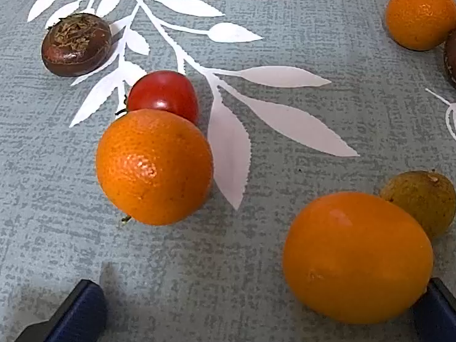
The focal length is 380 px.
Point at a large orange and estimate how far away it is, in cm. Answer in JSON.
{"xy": [358, 256], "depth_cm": 8.8}
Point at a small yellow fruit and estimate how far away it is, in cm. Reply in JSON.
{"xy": [426, 195], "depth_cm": 11.0}
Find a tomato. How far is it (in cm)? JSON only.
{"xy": [169, 92], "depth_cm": 13.6}
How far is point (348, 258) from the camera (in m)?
0.088
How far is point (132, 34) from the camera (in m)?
0.195
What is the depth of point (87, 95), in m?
0.168
